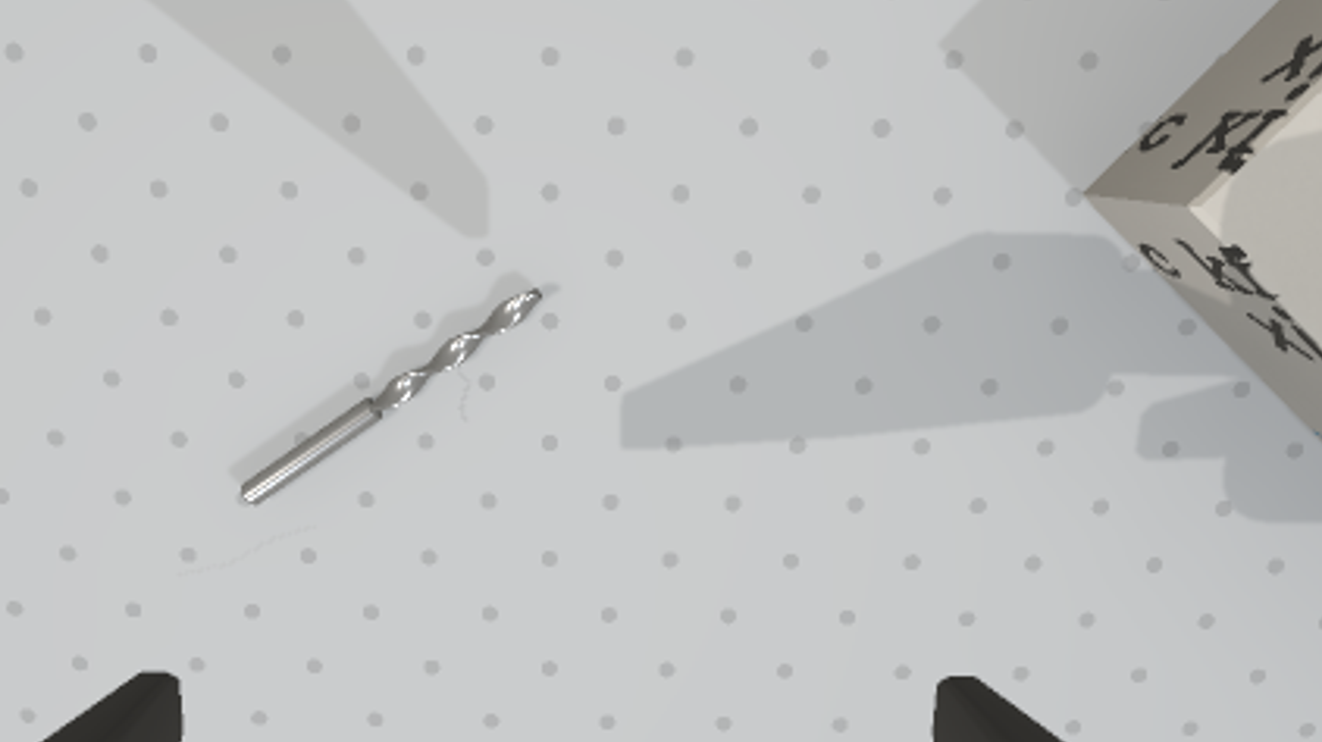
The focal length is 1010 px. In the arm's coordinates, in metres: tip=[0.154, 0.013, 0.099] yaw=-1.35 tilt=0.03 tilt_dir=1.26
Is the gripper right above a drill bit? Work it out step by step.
Drill bit: at (390, 399)
Going straight down, the gripper lands at: (571, 493)
Error right in the picture ≈ -0.026 m
Error up in the picture ≈ 0.015 m
Picture right, in the arm's axes = (cos(yaw), sin(yaw)) = (cos(-1.35), sin(-1.35)) = (0.219, -0.976)
Picture up, in the arm's axes = (-sin(yaw), cos(yaw)) = (0.976, 0.219)
Move = error right × picture right + error up × picture up = -0.026 × (0.219, -0.976) + 0.015 × (0.976, 0.219) = (0.009, 0.029) m
Goal = tip + move = (0.154, 0.013) + (0.009, 0.029) = (0.163, 0.042) m
Distance to move = √(0.009² + 0.029²) = 0.030 m
Lined up (within 0.02 m)? 0.030 ≥ 0.02, so no
